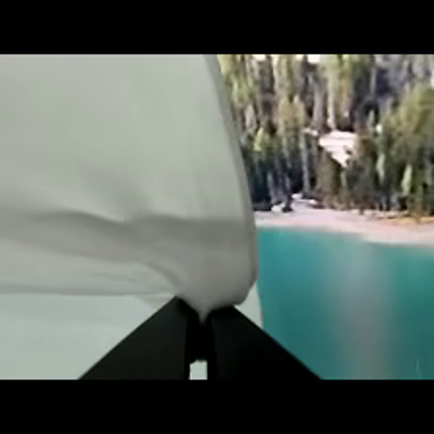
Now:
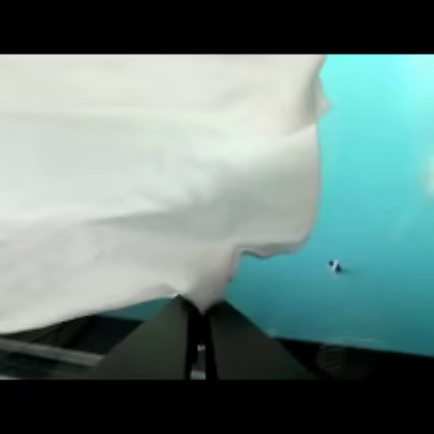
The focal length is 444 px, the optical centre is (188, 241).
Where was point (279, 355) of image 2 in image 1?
on the gripper
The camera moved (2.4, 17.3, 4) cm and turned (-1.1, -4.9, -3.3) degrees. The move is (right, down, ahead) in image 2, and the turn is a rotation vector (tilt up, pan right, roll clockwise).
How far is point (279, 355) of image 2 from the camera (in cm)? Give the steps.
Same point in image 1: it moves with the camera, so can't triangulate
Depth ~ 13.8 cm
